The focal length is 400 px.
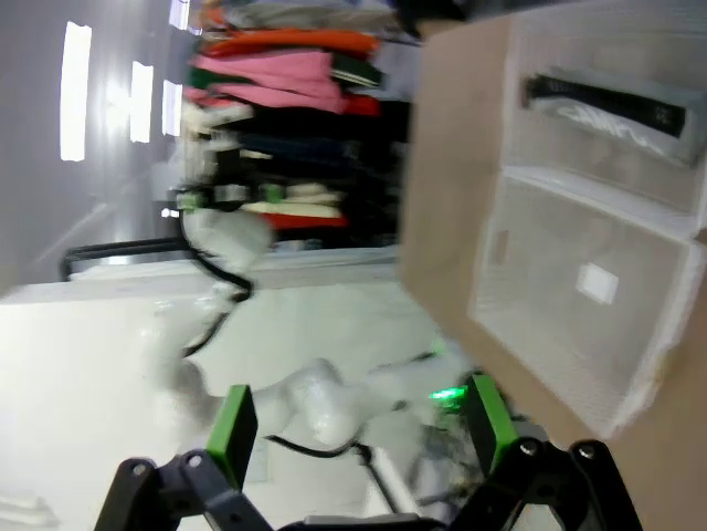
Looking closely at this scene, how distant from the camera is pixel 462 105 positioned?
68.1 centimetres

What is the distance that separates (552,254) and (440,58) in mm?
486

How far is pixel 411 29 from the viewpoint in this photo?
1514 millimetres

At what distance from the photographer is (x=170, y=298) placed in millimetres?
1612

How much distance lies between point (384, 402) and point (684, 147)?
0.78 metres

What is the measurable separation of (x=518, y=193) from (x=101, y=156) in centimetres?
361.1

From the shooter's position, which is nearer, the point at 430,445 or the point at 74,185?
the point at 430,445

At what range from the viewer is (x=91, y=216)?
286.7 centimetres

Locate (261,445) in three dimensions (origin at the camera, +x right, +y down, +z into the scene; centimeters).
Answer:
(-52.3, 96.3, 205.1)

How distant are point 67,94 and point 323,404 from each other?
9.501ft

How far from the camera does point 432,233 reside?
0.82 meters

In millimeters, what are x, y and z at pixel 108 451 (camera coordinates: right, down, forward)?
(-1353, 988, 1755)

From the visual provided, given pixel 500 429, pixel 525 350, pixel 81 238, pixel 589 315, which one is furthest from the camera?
pixel 81 238

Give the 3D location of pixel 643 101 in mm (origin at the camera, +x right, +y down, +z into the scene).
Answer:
(246, -145, 258)

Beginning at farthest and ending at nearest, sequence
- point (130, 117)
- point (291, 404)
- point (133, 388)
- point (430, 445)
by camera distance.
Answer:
point (130, 117) → point (133, 388) → point (430, 445) → point (291, 404)

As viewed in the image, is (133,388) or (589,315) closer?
(589,315)

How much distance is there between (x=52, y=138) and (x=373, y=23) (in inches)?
99.80

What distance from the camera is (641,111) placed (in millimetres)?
261

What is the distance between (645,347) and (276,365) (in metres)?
1.76

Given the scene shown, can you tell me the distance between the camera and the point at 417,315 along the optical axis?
212.3cm

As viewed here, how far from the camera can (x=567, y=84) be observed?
33.5cm

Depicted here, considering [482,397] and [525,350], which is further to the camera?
[525,350]

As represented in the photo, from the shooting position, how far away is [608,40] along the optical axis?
0.35 m
